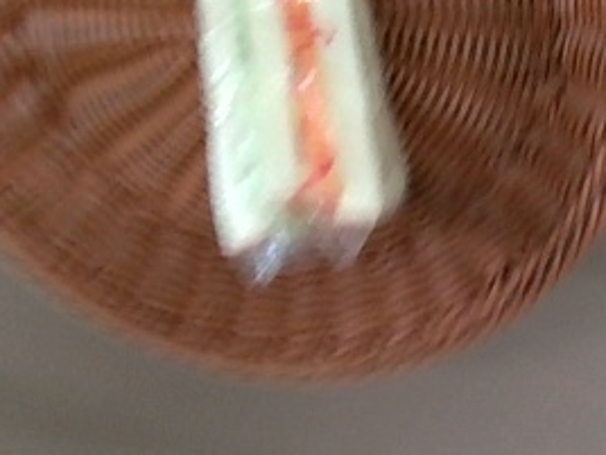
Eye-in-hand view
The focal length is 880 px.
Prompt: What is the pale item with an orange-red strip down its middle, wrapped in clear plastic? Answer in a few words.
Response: A wrapped sandwich

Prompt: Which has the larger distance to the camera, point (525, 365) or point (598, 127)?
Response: point (525, 365)

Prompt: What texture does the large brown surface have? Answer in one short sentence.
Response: It has a woven, wicker-like texture.

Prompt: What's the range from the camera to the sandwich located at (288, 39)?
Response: 11 in

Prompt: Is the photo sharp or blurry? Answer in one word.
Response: Blurry

